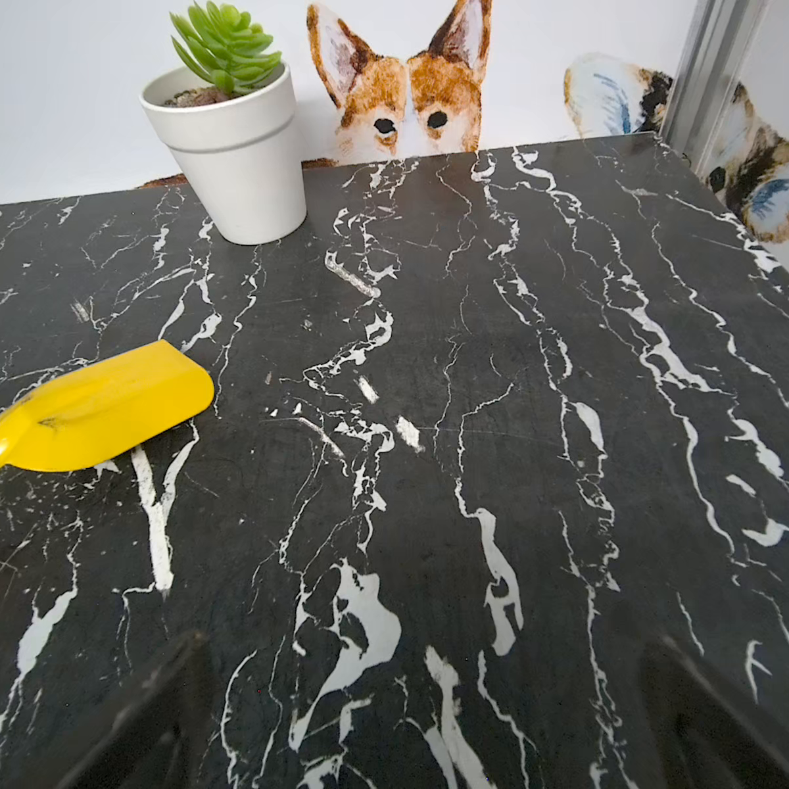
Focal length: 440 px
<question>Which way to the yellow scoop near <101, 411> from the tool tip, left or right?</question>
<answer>Left.</answer>
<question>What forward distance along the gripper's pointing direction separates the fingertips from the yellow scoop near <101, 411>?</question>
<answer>4.5 in.</answer>
